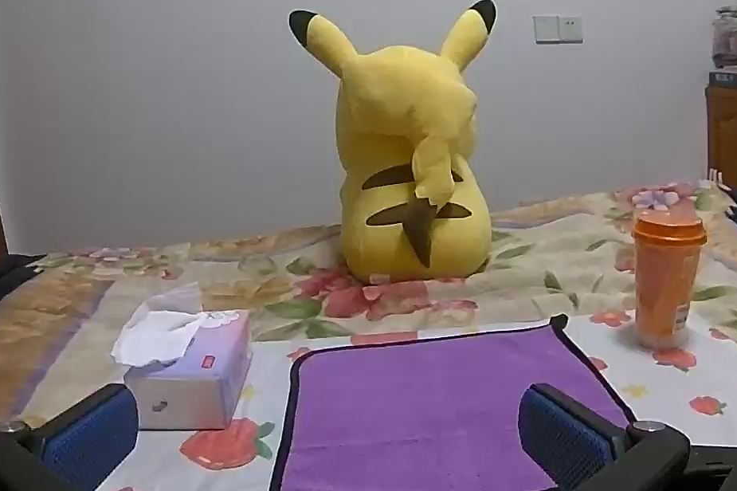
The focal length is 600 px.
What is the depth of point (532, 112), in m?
1.832
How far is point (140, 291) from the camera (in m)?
0.921
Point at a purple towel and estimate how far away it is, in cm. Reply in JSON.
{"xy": [408, 425], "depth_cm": 47.7}
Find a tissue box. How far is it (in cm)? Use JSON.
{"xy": [191, 392], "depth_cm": 49.2}
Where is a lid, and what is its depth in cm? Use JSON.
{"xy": [678, 227], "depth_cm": 51.8}
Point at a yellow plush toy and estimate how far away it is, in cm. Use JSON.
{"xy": [413, 209], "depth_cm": 82.8}
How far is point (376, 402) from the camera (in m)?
0.523
